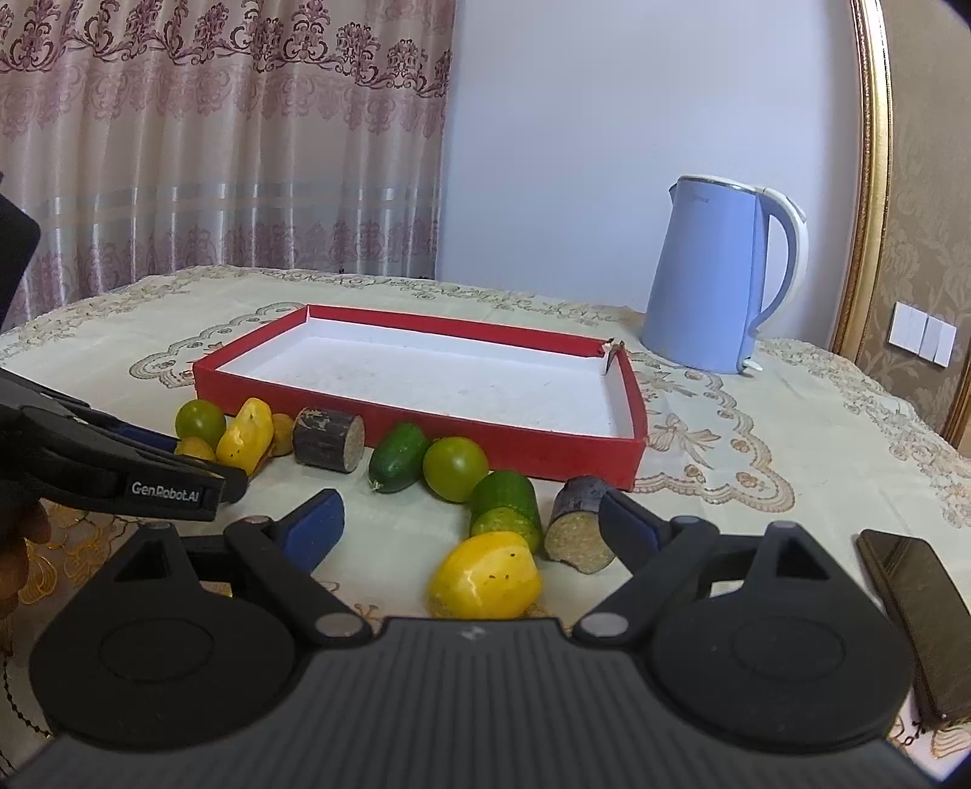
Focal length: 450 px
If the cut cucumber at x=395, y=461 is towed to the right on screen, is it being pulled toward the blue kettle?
yes
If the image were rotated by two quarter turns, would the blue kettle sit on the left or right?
left
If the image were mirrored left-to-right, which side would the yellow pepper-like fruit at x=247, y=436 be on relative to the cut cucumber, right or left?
right
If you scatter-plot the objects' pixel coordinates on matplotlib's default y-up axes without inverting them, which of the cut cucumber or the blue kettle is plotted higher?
the cut cucumber
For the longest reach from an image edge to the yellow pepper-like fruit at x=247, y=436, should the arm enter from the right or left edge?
right
